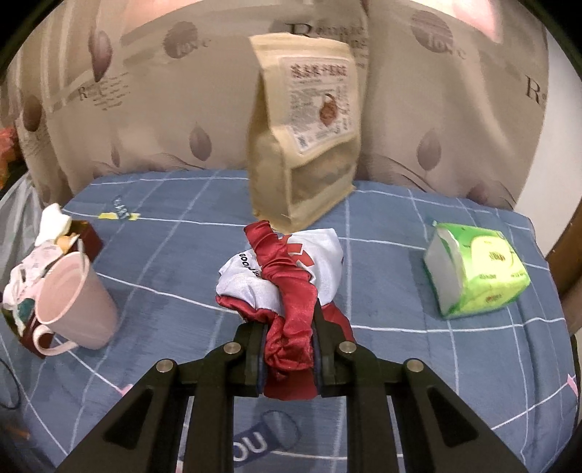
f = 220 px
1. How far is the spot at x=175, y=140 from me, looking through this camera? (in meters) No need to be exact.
approx. 0.39 m
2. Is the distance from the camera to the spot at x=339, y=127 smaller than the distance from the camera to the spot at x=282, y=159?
no
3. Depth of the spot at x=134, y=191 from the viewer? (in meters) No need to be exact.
approx. 0.39 m
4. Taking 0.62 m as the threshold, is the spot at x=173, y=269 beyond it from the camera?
no
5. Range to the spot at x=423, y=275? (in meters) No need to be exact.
approx. 0.24 m
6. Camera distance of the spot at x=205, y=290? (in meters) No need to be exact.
approx. 0.23 m
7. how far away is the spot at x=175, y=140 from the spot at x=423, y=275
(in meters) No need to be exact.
approx. 0.51 m
